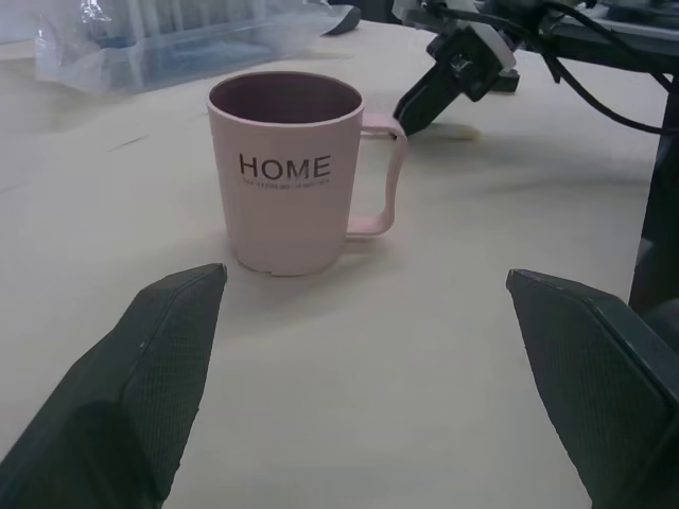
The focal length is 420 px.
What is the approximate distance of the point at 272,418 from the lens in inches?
6.65

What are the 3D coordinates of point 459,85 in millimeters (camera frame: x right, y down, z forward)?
(96, -137, 331)

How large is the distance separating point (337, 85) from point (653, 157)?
1.065 feet

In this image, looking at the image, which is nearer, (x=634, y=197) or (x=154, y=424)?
(x=154, y=424)

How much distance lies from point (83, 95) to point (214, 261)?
13.98 inches

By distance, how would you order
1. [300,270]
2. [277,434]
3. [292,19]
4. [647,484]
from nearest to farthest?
1. [647,484]
2. [277,434]
3. [300,270]
4. [292,19]

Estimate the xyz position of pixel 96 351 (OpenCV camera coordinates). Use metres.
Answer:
(-0.036, 0.014, 0.061)

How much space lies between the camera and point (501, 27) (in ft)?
0.996

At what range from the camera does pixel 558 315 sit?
0.079m

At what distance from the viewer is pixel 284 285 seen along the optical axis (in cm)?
23.4

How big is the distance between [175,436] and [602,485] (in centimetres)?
7.1

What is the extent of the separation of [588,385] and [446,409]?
11.3 cm

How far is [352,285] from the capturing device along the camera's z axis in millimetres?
236

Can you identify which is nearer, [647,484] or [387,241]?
[647,484]

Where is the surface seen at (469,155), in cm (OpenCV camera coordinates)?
(11.5, -9.0, 37.0)

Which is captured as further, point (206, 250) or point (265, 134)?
point (206, 250)

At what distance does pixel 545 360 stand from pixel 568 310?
0.044 ft

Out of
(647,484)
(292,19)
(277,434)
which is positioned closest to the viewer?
(647,484)

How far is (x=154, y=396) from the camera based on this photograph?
0.063 meters

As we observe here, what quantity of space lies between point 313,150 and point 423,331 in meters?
0.104

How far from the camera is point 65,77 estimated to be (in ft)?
1.440

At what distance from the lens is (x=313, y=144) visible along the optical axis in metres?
0.190

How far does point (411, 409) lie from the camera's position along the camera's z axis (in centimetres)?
17.5
